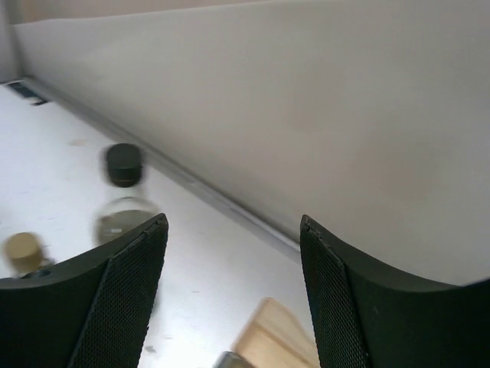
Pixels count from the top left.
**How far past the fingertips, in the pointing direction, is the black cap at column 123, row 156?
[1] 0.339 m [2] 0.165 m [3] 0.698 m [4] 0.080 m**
4

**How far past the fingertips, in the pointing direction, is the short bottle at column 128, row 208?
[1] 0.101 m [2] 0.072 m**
2

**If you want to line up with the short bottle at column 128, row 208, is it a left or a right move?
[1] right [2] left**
2

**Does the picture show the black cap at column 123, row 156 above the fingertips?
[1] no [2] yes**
2

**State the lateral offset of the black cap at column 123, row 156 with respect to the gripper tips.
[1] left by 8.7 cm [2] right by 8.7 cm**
1

